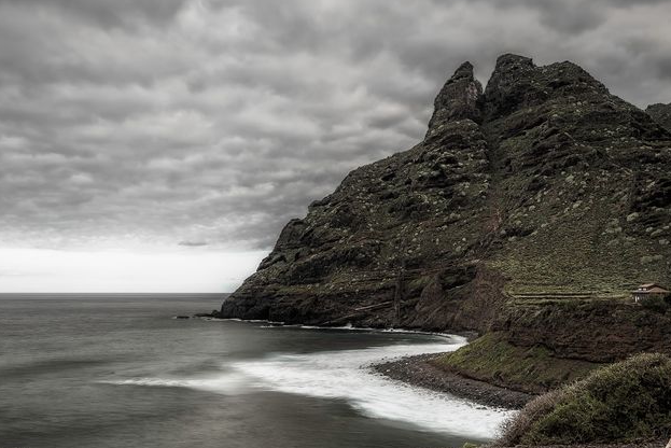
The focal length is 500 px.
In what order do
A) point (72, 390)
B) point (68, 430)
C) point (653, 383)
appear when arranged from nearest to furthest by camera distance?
point (653, 383) → point (68, 430) → point (72, 390)

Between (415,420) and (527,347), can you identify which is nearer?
(415,420)

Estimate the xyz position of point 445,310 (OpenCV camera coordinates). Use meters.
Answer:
(15.04, 12.47, 72.33)

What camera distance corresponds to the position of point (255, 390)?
3271 cm

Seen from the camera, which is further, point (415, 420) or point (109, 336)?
point (109, 336)

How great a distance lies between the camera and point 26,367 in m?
40.7

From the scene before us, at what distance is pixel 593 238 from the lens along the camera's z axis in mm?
66637

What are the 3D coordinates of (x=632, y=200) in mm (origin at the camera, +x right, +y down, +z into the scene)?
(37182, -2497, 70051)

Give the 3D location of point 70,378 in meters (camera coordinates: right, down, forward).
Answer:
(-20.70, 12.11, 35.91)

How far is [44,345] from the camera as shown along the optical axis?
59.1m

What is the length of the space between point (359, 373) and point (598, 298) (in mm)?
16264

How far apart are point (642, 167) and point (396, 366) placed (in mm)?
58548

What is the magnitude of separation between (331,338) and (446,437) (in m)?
46.2

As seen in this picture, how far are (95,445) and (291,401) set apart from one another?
12238mm

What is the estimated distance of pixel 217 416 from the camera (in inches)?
993

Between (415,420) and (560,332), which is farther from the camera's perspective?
(560,332)

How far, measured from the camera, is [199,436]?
836 inches

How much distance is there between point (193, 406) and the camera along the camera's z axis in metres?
27.5

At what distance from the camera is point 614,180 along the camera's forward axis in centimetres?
7803

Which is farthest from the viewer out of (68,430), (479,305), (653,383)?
(479,305)

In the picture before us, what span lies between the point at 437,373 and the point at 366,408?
8.75 m

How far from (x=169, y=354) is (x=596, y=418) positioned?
46.9 m

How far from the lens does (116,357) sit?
49.3m
